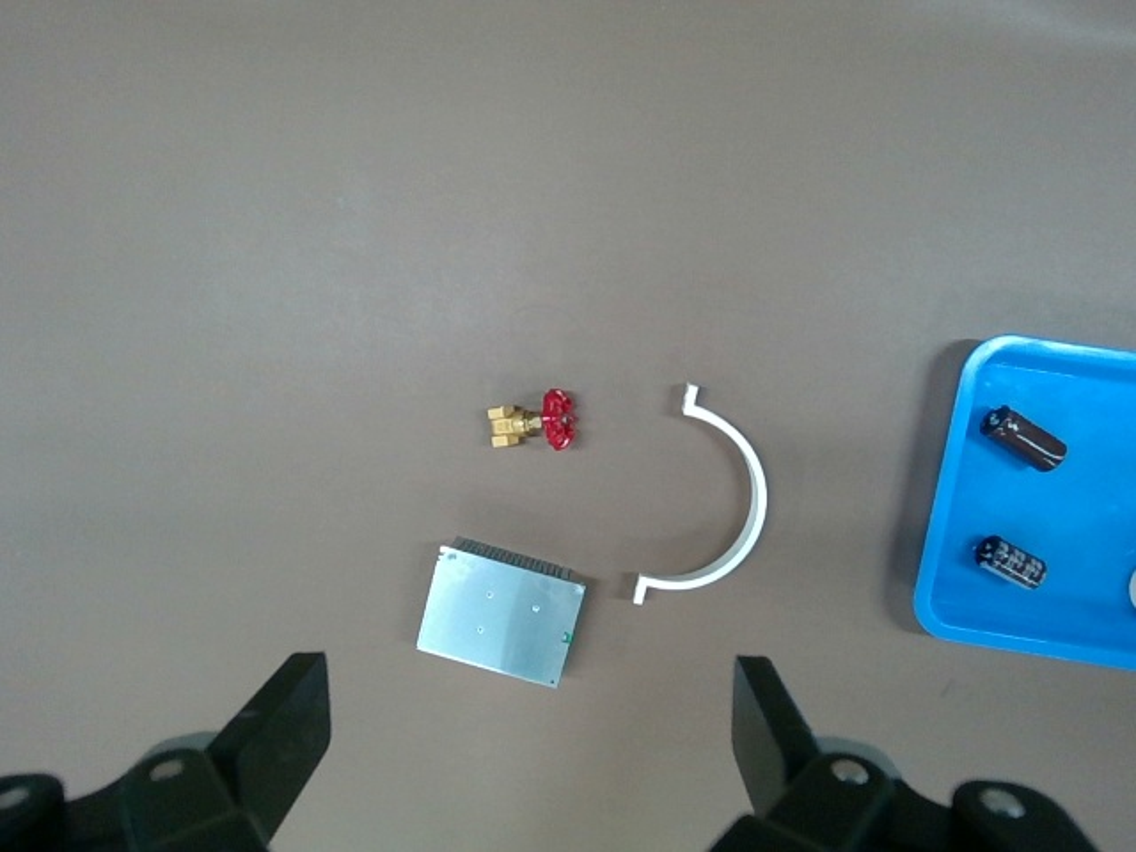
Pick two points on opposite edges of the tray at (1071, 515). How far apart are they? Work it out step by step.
Physical size: about 26.2 cm
Edge pixels: (1021, 651), (1067, 343)
Size in the image = sqrt((1067 - 1021)^2 + (651 - 343)^2) = 311 px
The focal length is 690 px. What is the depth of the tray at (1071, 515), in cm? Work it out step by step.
Distance from the camera = focal length * physical size / size in the image = 690 * 26.2 / 311 = 58.1 cm
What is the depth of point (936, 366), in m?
0.592
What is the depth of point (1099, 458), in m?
0.592
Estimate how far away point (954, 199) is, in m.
0.576
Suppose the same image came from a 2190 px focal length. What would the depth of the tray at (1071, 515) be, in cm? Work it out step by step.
Distance from the camera = focal length * physical size / size in the image = 2190 * 26.2 / 311 = 184.5 cm
